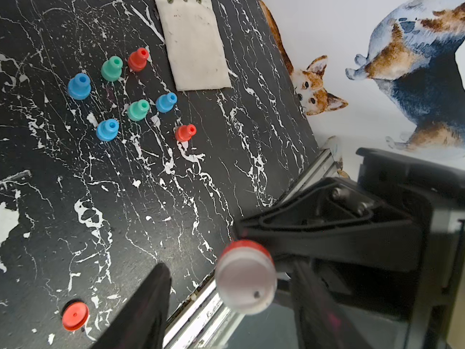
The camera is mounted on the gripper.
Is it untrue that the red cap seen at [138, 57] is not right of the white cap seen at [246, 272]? no
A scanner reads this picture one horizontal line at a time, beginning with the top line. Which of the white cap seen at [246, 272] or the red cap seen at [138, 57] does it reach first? the red cap
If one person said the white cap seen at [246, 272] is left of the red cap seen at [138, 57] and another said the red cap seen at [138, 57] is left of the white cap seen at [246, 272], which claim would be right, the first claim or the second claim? the second claim
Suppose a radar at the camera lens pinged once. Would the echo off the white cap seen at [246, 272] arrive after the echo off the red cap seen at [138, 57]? no
